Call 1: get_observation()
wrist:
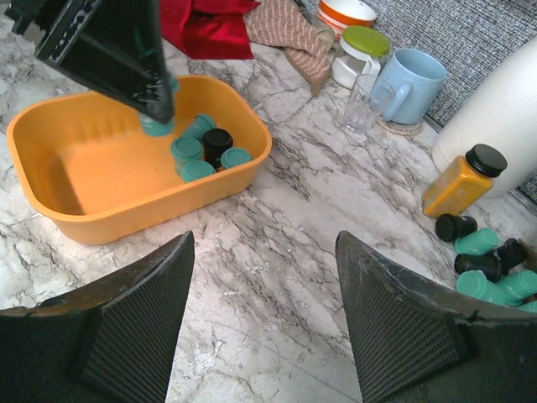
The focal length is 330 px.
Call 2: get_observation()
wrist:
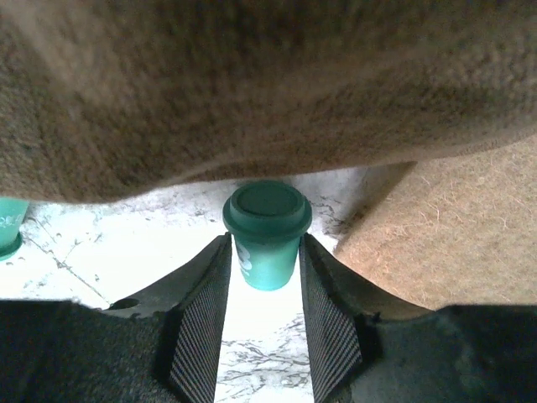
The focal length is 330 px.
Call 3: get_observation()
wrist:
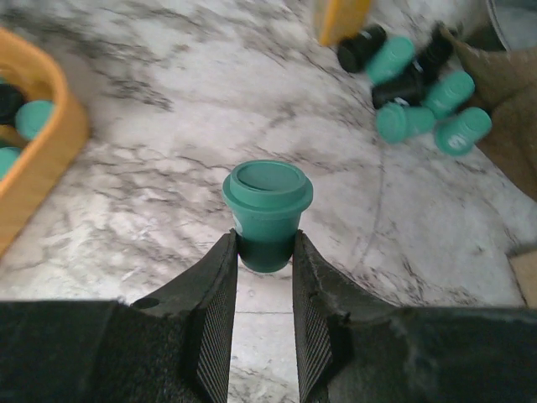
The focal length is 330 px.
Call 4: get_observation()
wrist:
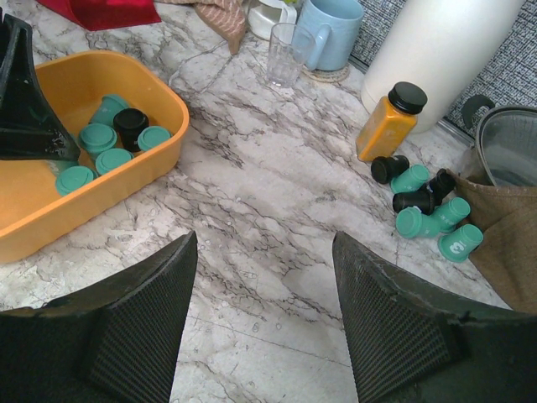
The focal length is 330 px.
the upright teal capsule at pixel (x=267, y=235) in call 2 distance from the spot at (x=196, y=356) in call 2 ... 5.2 cm
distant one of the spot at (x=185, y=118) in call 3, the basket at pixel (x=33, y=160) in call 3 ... The spot at (x=185, y=118) in call 3
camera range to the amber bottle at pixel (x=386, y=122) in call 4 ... 39.2 cm
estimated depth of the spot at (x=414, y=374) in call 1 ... 7.0 cm
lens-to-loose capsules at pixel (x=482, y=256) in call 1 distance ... 39.3 cm
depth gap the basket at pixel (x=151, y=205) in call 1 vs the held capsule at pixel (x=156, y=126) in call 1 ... 5.5 cm
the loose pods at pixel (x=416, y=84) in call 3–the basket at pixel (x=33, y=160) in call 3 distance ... 32.3 cm
